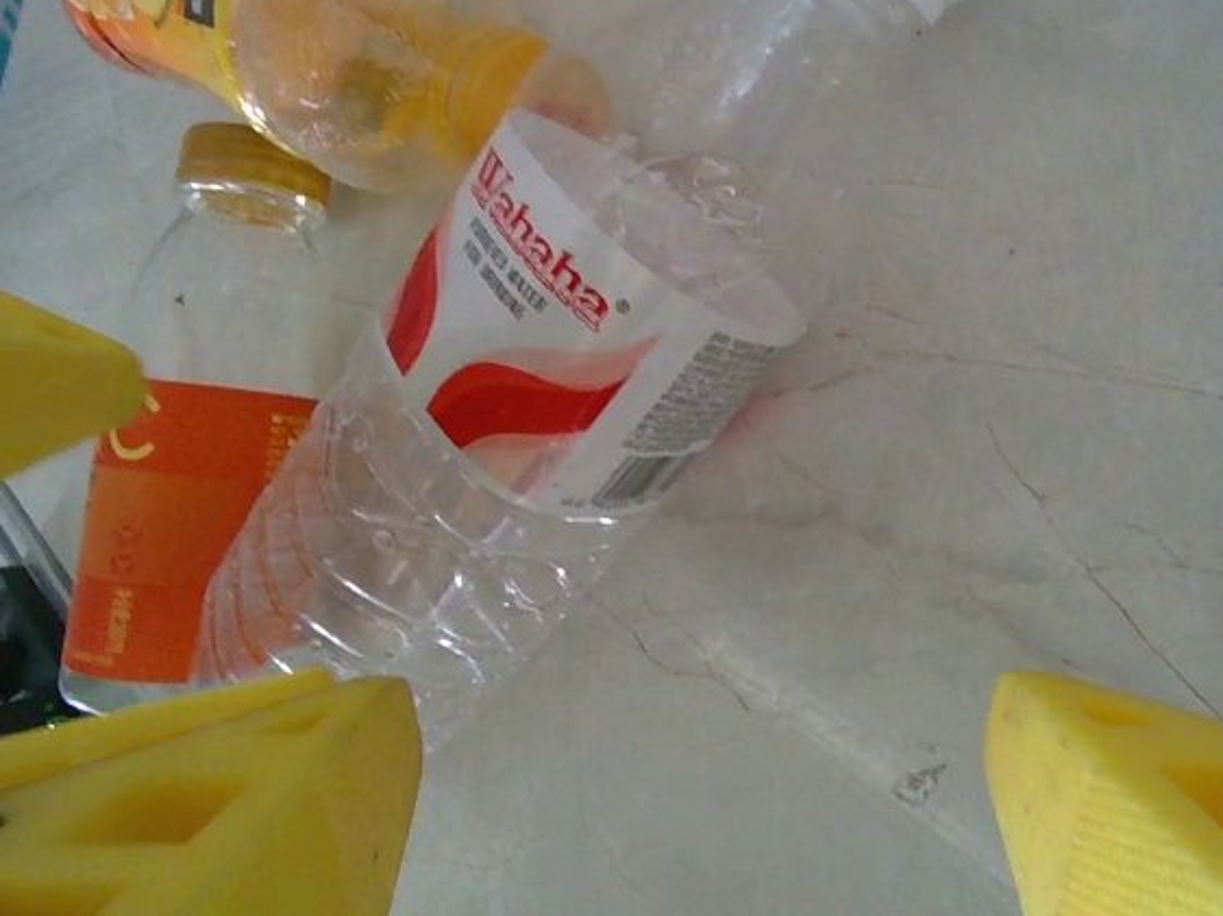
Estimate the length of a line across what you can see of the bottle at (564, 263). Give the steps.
Actual span: about 6.3 cm
Edge pixels: (457, 194), (755, 385)
Span in the image = sqrt((755 - 457)^2 + (385 - 194)^2) = 354 px
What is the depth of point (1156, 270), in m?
0.144
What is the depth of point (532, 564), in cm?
15.9
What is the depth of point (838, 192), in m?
0.176
